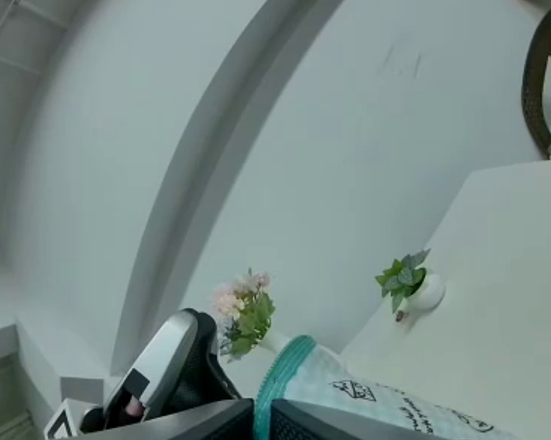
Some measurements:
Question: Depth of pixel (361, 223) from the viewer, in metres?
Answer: 0.674 m.

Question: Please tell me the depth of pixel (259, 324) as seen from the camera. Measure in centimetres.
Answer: 43.6 cm.

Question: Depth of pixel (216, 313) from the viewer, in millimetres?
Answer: 409 mm.

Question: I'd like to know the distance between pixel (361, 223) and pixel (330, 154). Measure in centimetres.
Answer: 23.4 cm.

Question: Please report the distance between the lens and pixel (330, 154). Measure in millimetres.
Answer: 720 mm.

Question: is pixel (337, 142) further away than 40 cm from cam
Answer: Yes.

